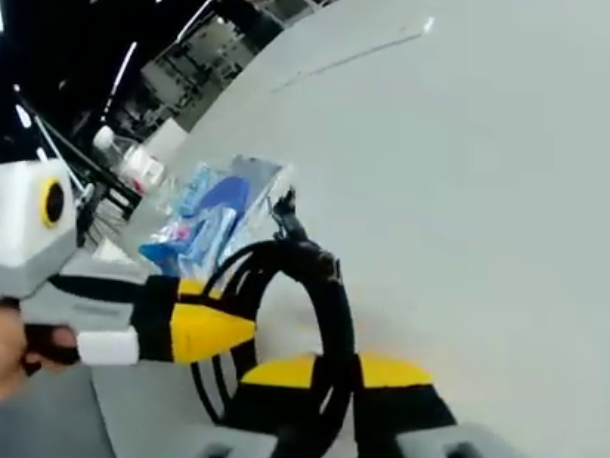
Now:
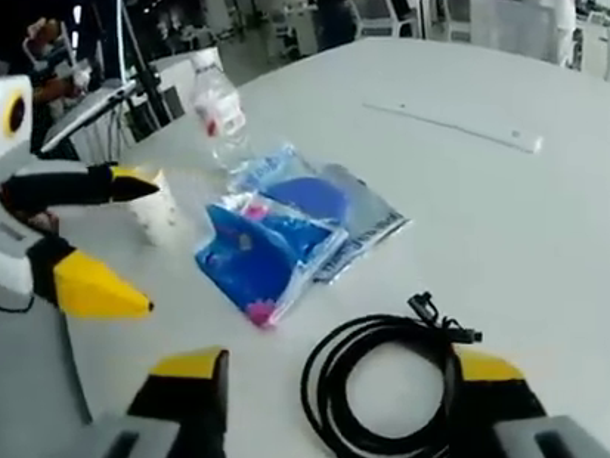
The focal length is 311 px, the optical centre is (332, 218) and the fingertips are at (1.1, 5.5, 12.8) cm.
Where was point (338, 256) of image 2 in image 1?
[231, 234]
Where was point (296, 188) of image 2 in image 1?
[211, 196]
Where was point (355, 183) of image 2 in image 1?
[249, 164]
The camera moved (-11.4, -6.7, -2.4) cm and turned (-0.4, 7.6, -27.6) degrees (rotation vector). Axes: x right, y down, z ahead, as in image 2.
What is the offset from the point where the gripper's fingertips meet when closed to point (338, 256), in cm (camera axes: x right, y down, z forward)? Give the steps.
In image 1: (231, 234)
Lens distortion: small
Corrected for the turn = (231, 234) rotated by (0.4, -7.6, 27.6) degrees = (190, 171)
Shift in x = 190 - 338 = -148 px
Pixels from centre = 190 - 332 = -142 px
Depth = (focal length · move right - pixels from centre · move ahead) / shift = (311 · (-11.4) - (-142) · (-2.4)) / (-148) = (-3545.4 - 340.8) / (-148) = -3886.2 / (-148) = 26.3 cm
Right of the camera = (x - centre x) · depth / focal length = (338 - 332) · 26.3 / 311 = 0.5 cm
Down from the camera = (y - centre y) · depth / focal length = (256 - 218) · 26.3 / 311 = 3.2 cm
From the fingertips = (right, down, depth) - fingertips = (0.5, 3.2, 26.3) - (1.1, 5.5, 12.8) = (-0.6, -2.3, 13.5) cm
Would closing now pinch that exact spot? no
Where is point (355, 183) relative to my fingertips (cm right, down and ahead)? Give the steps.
In image 1: (249, 164)
Lens distortion: small
Corrected for the turn = (249, 164) rotated by (0.4, -7.6, 27.6) degrees = (242, 116)
Shift in x = 242 - 355 = -113 px
Pixels from centre = 242 - 332 = -90 px
Depth = (focal length · move right - pixels from centre · move ahead) / shift = (311 · (-11.4) - (-90) · (-2.4)) / (-113) = (-3545.4 - 216) / (-113) = -3761.4 / (-113) = 33.3 cm
Right of the camera = (x - centre x) · depth / focal length = (355 - 332) · 33.3 / 311 = 2.5 cm
Down from the camera = (y - centre y) · depth / focal length = (183 - 218) · 33.3 / 311 = -3.7 cm
From the fingertips = (right, down, depth) - fingertips = (2.5, -3.7, 33.3) - (1.1, 5.5, 12.8) = (1.4, -9.2, 20.5) cm
Would closing now pinch that exact spot? no
